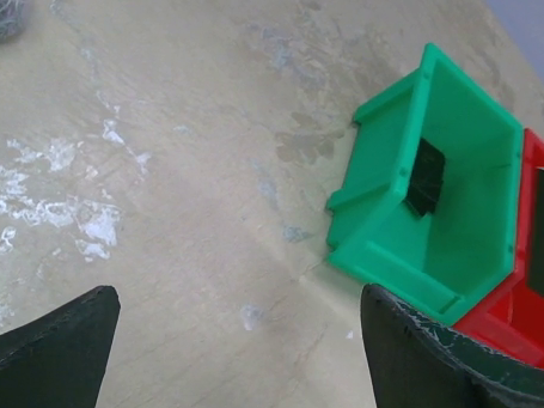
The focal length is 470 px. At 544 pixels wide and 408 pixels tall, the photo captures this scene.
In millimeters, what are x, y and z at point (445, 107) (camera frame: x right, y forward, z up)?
(146, 395, 81)

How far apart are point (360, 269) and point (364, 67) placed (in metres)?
0.21

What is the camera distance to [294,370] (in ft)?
1.02

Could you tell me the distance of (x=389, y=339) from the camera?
117 millimetres

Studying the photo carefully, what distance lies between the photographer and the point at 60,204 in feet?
0.86

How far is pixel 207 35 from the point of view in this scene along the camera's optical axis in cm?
35.2

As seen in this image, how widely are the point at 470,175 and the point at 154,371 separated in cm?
31.0

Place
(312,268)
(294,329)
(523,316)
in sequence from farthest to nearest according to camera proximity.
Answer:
(523,316), (312,268), (294,329)

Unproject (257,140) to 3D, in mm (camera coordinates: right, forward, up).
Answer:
(-11, 349, 47)

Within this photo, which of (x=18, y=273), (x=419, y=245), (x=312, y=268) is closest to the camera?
(x=18, y=273)

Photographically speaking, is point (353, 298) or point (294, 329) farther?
point (353, 298)

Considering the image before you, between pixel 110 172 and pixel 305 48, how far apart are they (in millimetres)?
208

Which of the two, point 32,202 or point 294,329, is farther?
point 294,329

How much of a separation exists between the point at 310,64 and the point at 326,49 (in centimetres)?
2.9

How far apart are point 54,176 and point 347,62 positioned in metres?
0.28

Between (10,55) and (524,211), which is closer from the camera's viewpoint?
(10,55)

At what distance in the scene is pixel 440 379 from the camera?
86mm

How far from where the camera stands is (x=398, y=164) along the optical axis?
307mm

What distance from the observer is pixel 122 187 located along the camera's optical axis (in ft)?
0.93

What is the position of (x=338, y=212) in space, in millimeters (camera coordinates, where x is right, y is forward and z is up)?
(51, 357, -7)

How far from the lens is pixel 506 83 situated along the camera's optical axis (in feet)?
1.86

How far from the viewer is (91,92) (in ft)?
0.96
